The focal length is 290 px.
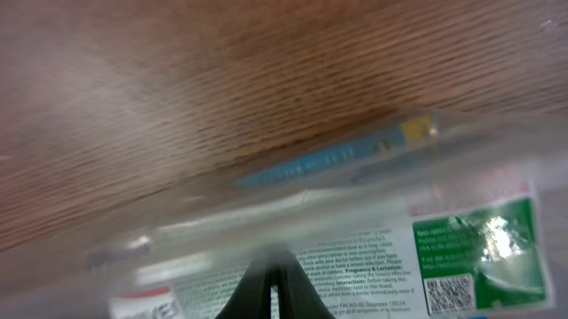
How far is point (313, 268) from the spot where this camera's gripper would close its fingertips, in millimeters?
66

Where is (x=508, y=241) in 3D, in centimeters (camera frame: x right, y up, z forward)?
(11.3, -4.1, 14.2)

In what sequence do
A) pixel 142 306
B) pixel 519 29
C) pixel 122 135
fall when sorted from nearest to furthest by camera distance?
pixel 519 29, pixel 122 135, pixel 142 306

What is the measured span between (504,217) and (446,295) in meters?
0.05

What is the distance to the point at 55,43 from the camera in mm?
145

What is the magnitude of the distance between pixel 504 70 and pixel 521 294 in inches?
4.41

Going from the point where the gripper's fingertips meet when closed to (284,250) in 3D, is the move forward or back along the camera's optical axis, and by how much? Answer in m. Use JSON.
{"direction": "forward", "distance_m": 0.061}

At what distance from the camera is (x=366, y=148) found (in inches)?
5.57

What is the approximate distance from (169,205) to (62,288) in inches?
3.93

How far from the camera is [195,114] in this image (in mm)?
147

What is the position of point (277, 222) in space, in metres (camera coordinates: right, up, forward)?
(-0.002, -0.035, 0.154)

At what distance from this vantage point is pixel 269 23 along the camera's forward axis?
0.434ft

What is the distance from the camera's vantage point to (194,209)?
0.16 metres

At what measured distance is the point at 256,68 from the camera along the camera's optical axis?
0.14 meters

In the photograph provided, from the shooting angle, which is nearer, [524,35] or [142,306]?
[524,35]

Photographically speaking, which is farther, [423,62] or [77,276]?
[77,276]

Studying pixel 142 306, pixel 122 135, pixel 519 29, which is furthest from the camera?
pixel 142 306

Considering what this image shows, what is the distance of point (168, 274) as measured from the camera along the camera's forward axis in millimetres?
172

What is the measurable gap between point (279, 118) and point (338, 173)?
41 millimetres

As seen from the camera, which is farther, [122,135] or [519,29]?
[122,135]

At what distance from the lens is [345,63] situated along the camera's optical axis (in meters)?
0.14

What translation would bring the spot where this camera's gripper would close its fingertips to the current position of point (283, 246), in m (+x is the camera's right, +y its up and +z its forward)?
(0.001, -0.013, 0.060)

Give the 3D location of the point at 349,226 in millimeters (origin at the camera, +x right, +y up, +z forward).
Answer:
(35, -35, 149)

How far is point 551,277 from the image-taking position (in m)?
0.15

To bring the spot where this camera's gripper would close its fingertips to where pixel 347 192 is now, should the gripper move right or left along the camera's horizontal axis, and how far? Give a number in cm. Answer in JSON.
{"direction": "right", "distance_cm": 3.4}

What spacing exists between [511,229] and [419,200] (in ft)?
0.16
